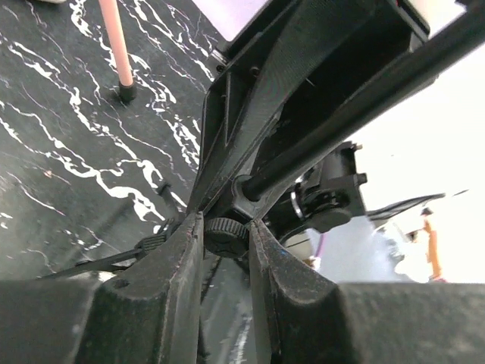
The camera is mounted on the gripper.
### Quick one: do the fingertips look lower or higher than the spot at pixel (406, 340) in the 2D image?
higher

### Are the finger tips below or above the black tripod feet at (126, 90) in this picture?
below

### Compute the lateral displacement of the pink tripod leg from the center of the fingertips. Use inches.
left: 3.9

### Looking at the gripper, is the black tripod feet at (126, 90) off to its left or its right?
left

